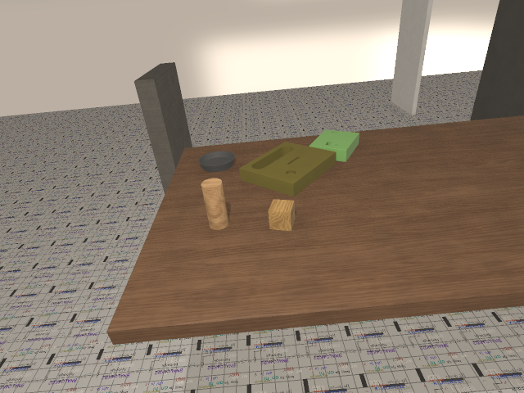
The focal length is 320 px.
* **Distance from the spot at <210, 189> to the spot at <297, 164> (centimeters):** 25
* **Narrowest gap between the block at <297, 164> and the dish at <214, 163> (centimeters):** 6
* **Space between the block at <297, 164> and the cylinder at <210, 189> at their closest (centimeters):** 13
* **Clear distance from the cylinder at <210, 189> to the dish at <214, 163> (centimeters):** 20
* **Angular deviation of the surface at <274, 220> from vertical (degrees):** 0
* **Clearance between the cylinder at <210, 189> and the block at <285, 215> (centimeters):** 8
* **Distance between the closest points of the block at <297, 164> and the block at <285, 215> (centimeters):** 7
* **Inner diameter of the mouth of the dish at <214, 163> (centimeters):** 9
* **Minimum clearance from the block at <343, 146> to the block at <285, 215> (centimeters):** 26
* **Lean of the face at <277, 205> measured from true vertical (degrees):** 90
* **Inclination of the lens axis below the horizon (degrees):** 30
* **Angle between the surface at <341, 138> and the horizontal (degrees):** 0
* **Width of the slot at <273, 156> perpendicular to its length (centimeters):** 3
